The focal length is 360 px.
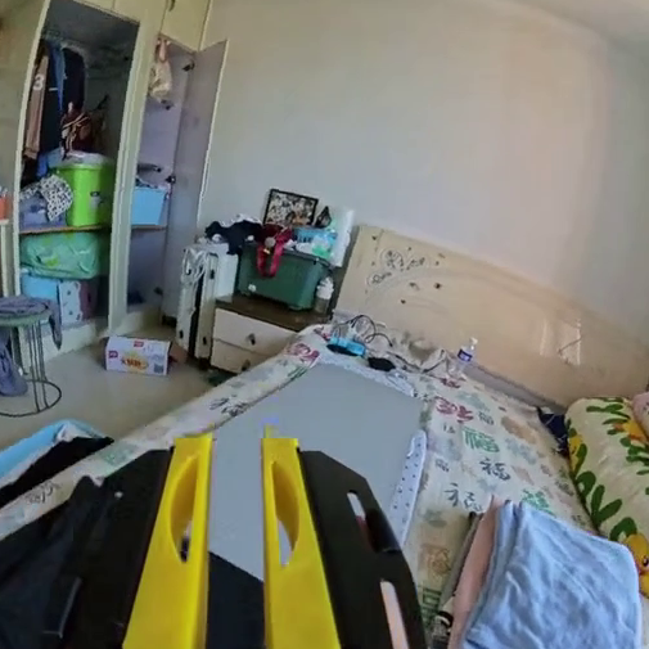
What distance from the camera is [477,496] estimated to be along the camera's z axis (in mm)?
1058

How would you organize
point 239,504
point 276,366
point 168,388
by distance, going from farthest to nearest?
point 168,388
point 276,366
point 239,504

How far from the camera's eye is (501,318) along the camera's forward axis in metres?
2.493

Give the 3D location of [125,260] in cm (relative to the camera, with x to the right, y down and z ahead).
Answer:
(-151.6, -59.6, 264.8)

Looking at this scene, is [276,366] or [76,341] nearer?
[276,366]

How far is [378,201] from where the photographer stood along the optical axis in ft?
8.910

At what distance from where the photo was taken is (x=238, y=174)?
2.978m

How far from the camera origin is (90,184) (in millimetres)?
2315

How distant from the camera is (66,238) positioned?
227.2 centimetres

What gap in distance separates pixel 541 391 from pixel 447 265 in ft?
3.559

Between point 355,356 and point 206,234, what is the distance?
141.3 centimetres

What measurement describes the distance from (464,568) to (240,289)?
7.674ft

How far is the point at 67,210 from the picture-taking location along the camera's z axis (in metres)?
2.210

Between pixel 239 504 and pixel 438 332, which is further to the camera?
pixel 438 332

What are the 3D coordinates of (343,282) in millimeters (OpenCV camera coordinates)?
(143, -313, 2750)

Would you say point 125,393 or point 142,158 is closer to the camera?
point 125,393

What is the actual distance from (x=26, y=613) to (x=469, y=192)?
118.37 inches

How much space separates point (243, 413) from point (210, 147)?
8.888 feet

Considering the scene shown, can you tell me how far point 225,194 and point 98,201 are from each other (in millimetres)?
1029

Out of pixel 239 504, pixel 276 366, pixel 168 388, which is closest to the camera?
pixel 239 504

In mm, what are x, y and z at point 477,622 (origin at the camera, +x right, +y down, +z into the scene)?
(318, 496, 488)

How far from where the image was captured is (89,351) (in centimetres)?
253.6

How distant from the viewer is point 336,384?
1597mm
